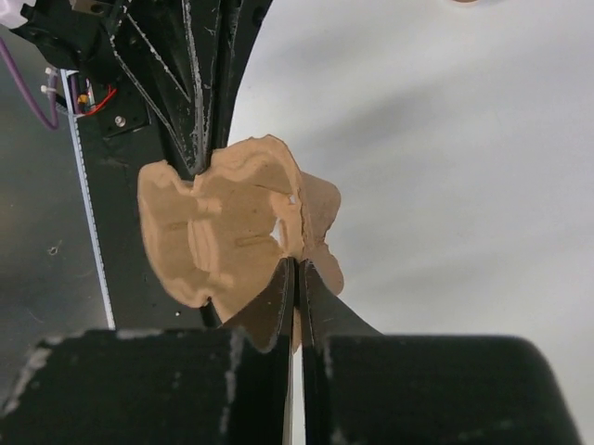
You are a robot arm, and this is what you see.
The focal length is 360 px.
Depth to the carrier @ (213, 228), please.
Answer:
Roughly 206 mm.
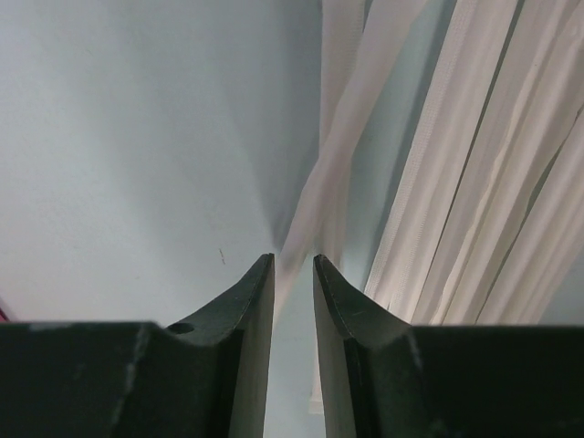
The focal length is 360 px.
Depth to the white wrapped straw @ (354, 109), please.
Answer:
Roughly 121 mm.
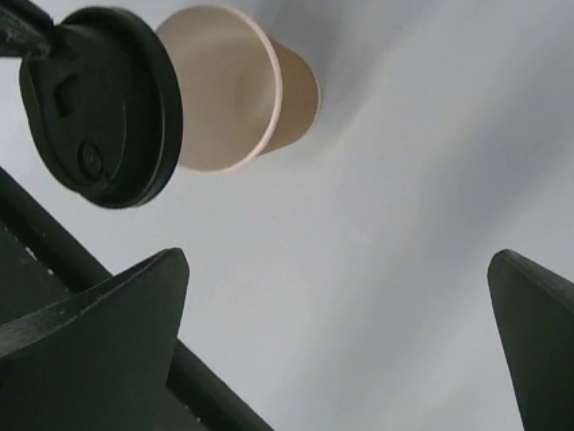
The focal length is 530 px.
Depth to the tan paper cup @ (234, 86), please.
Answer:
Roughly 365 mm.
